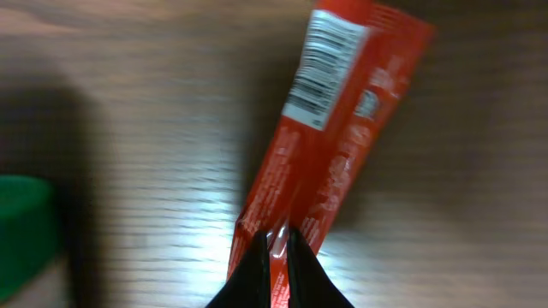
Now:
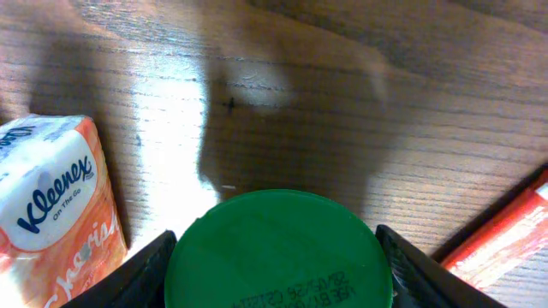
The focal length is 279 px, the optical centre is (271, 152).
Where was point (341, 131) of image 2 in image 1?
[46, 94]
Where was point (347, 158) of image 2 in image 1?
[62, 122]
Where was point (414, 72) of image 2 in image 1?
[80, 25]
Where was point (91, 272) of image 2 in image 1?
out of view
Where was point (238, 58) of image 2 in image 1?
out of view
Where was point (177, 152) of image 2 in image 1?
out of view
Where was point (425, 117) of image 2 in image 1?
[109, 66]
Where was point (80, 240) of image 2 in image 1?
out of view
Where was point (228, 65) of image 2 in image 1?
out of view
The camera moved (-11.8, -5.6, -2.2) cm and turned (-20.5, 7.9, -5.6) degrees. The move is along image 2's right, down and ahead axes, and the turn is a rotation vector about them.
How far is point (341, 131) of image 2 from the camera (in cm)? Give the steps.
In image 1: (46, 94)
Lens distortion: small
Without the rotation = (46, 94) rotated by (20.5, -7.9, 5.6) degrees = (-66, -78)
Disparity in x = -66 - 341 = -407 px
Pixels from centre = -66 - 271 = -337 px
Depth = (focal length × move right - pixels from centre × move ahead) / disparity = (279 × (-11.8) - (-337) × (-2.2)) / (-407) = (-3292.2 - 741.4) / (-407) = -4033.6 / (-407) = 9.9 cm
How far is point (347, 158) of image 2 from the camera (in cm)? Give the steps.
In image 1: (62, 122)
Lens distortion: small
Without the rotation = (62, 122) rotated by (20.5, -7.9, 5.6) degrees = (-32, -31)
Disparity in x = -32 - 347 = -379 px
Pixels from centre = -32 - 271 = -303 px
Depth = (focal length × move right - pixels from centre × move ahead) / disparity = (279 × (-11.8) - (-303) × (-2.2)) / (-379) = (-3292.2 - 666.6) / (-379) = -3958.8 / (-379) = 10.4 cm
